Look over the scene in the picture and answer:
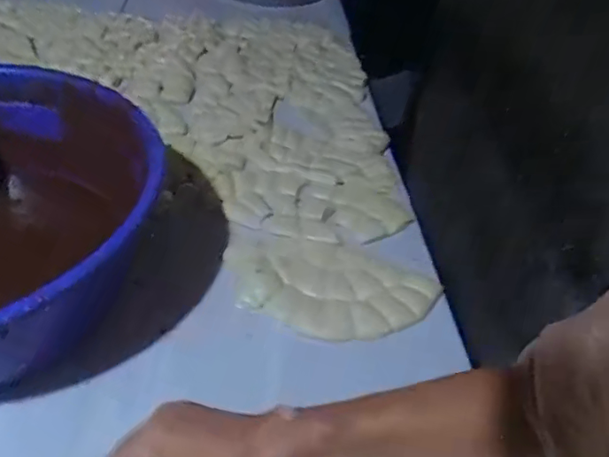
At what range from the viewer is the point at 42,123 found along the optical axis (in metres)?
0.658

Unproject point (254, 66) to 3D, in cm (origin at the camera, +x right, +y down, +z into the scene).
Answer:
(-9.3, -29.9, 102.7)

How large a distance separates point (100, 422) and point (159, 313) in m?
0.148

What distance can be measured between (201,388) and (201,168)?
11.66 inches

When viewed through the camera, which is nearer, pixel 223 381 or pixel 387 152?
pixel 223 381

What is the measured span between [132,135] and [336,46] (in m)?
0.625

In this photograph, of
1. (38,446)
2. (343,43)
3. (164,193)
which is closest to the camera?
(38,446)

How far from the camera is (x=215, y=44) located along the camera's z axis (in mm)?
1093

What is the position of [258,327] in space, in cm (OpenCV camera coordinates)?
(-5.1, 11.0, 62.0)

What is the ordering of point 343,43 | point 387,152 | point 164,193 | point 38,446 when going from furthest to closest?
point 343,43
point 387,152
point 164,193
point 38,446

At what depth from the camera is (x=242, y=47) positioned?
1106 millimetres

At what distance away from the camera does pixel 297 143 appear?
2.806 feet

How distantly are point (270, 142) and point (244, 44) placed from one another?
36.2 cm

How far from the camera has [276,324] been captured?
2.019 feet

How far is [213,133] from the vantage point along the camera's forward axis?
0.838m

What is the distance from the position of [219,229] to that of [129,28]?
0.597 meters

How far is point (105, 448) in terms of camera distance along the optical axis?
25.20 inches

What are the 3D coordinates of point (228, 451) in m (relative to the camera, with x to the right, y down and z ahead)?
(-0.055, 0.162, 0.404)

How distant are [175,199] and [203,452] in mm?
372

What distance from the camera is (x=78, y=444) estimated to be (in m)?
0.631

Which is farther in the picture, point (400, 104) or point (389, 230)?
point (400, 104)

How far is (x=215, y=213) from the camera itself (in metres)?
0.708
